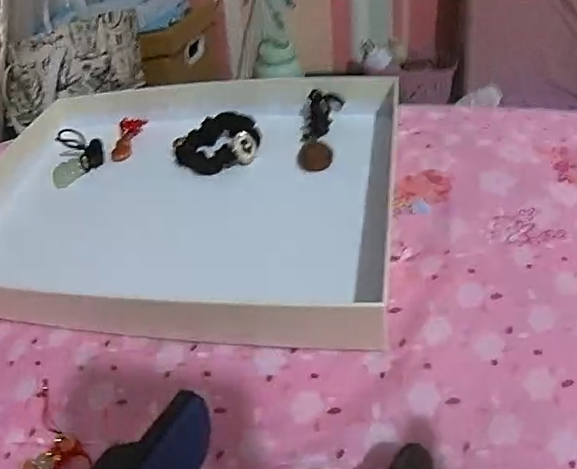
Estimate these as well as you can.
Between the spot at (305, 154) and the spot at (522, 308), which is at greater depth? the spot at (305, 154)
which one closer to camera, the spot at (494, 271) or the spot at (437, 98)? the spot at (494, 271)
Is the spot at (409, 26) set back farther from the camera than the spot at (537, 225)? yep
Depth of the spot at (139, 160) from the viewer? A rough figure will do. 40 cm
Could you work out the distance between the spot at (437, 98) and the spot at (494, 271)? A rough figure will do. 85 cm
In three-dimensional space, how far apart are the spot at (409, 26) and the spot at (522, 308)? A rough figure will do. 98 cm
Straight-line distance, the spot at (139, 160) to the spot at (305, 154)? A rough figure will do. 14 cm
